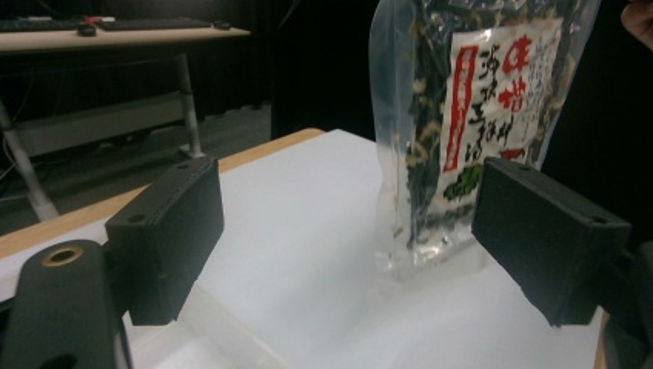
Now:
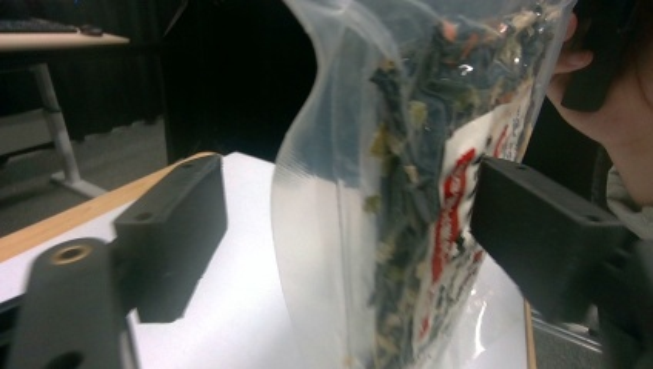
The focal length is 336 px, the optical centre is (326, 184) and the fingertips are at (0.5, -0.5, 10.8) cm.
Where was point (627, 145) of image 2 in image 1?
out of view
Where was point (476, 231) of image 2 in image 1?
[533, 147]
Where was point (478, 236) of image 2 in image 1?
[533, 147]
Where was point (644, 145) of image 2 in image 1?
out of view
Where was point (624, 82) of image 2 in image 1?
out of view
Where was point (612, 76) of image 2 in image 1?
out of view
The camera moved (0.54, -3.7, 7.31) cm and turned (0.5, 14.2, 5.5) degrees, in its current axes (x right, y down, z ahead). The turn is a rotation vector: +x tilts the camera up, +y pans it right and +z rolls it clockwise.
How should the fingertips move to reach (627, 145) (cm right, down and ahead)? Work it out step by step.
In image 1: out of view, so can't triangulate
Estimated depth ≈ 24.4 cm
Right of the camera ≈ 22.1 cm
Down from the camera ≈ -2.9 cm
Offset = (right, down, depth) - fingertips = (22.1, -2.9, 24.4) - (0.5, -0.5, 10.8) = (21.6, -2.4, 13.6) cm
Would closing now pinch that exact spot? no
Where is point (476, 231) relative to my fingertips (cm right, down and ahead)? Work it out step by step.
In image 1: (533, 147)
Lens distortion: small
Without the rotation = (533, 147) rotated by (-0.5, -14.2, -5.5) degrees = (428, 140)
Shift in y = 140 - 231 = -91 px
Pixels from centre = 140 - 184 = -44 px
Depth = (focal length · move down - pixels from centre · move ahead) / shift = (336 · (-3.7) - (-44) · 7.31) / (-91) = (-1243.2 - (-321.64)) / (-91) = -921.56 / (-91) = 10.1 cm
Right of the camera = (x - centre x) · depth / focal length = (476 - 326) · 10.1 / 336 = 4.5 cm
Down from the camera = (y - centre y) · depth / focal length = (231 - 184) · 10.1 / 336 = 1.4 cm
Offset = (right, down, depth) - fingertips = (4.5, 1.4, 10.1) - (0.5, -0.5, 10.8) = (4.0, 1.9, -0.7) cm
Would closing now pinch that exact spot? maybe
